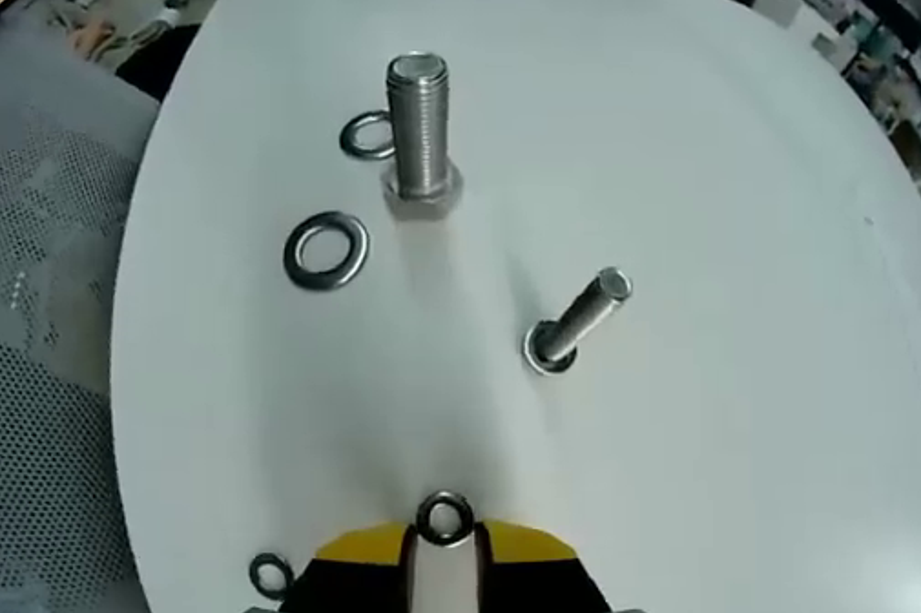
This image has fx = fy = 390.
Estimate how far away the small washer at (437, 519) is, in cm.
13.2
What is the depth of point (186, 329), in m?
0.146
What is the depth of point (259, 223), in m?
0.157
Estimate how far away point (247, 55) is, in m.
0.202
